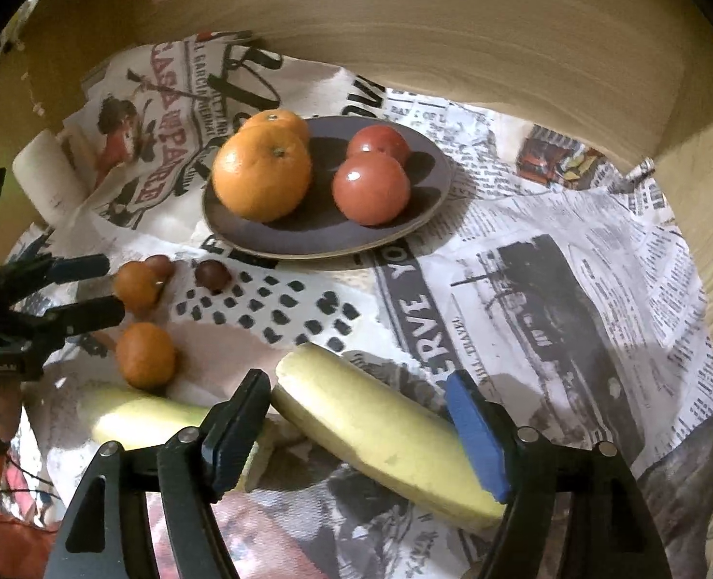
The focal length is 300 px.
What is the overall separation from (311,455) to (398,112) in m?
0.337

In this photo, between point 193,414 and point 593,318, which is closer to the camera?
point 193,414

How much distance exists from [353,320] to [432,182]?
12.2cm

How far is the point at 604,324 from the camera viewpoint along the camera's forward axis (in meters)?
0.148

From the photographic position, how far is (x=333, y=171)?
0.236 m

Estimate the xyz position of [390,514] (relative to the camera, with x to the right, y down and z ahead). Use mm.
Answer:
(14, 91, 95)

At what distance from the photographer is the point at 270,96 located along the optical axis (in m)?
0.271

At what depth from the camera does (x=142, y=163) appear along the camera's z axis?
28.9 cm

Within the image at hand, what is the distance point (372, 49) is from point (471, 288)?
289 millimetres

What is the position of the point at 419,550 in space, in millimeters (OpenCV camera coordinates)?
(25, 104, 83)

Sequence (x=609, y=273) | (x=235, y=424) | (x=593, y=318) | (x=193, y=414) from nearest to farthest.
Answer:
(x=235, y=424) < (x=193, y=414) < (x=593, y=318) < (x=609, y=273)

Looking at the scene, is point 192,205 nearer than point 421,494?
No

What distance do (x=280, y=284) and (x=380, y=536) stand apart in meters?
0.143

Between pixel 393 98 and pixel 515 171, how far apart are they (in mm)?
160

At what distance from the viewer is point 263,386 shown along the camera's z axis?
0.336 feet

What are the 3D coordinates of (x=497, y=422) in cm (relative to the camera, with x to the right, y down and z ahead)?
(4.1, 3.9, 7.4)

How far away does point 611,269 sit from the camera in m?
0.176

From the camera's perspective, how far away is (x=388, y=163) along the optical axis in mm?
165

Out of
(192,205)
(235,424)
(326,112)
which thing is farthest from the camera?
(326,112)

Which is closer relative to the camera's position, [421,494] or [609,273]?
[421,494]

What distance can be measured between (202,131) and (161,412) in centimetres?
31.8

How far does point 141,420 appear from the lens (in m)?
0.096

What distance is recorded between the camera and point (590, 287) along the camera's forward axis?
0.165m
